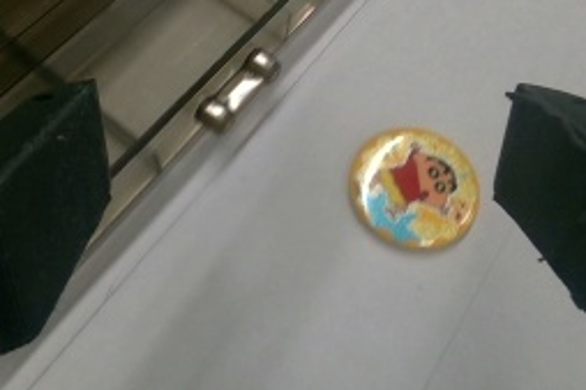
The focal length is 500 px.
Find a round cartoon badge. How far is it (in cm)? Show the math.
Position in the image: (414, 178)
Edges: (351, 189), (478, 189)
Size in pixels = 478 - 351 = 127 px
Actual size ≈ 4.2 cm
Distance = focal length × actual size / size in pixels = 500 × 4.2 / 127 = 16.5 cm
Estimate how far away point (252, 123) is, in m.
0.180
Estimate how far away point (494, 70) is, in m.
0.194
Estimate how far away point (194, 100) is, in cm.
15.4
